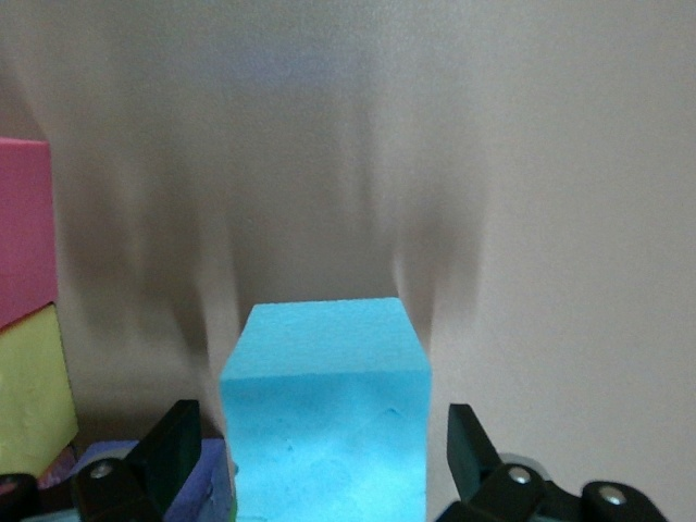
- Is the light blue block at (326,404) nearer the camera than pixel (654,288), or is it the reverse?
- The light blue block at (326,404)
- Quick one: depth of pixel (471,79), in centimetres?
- About 15cm
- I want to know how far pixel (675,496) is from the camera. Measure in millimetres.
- About 207mm
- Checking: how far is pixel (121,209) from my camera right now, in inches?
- About 6in
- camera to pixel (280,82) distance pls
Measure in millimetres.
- About 147mm
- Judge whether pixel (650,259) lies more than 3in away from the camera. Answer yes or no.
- Yes
